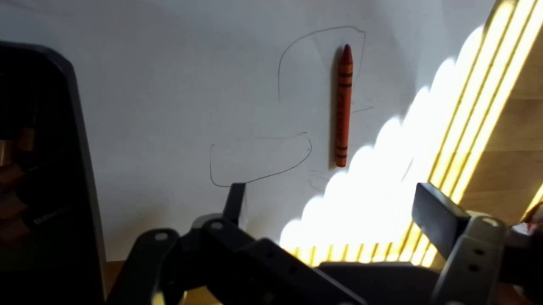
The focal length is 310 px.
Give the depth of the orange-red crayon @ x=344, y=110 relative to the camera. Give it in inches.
8.0
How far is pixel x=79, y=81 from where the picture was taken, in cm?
16.3
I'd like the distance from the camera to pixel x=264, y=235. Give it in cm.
24.3
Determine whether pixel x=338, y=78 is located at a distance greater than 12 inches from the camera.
no
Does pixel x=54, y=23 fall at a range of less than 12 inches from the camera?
yes
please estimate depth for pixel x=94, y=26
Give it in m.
0.152
